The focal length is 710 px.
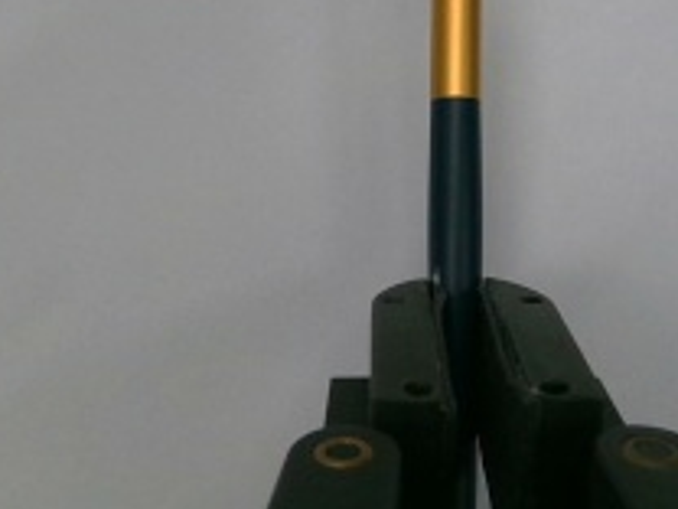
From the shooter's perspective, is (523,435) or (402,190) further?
(402,190)

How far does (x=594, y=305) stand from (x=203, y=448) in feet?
0.241

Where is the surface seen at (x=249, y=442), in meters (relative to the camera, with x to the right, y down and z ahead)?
(-0.016, 0.033, 0.124)

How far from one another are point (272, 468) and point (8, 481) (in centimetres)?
4.7

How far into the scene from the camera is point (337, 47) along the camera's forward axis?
133mm

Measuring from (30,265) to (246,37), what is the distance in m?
0.057

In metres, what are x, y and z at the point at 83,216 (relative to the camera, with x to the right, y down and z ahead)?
(-0.046, -0.007, 0.132)

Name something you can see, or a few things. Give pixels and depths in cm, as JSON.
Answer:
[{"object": "thin brush", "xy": [454, 154], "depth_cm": 9.1}]

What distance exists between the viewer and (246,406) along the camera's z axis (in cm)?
12.5

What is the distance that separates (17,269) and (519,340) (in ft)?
0.309

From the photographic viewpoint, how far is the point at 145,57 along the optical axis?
13.6cm

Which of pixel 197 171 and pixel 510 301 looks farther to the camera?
pixel 197 171

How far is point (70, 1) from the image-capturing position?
0.139 metres

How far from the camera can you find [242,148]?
13.2cm

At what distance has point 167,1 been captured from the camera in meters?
0.137

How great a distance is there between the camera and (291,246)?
12.8 cm

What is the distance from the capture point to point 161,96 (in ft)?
0.441
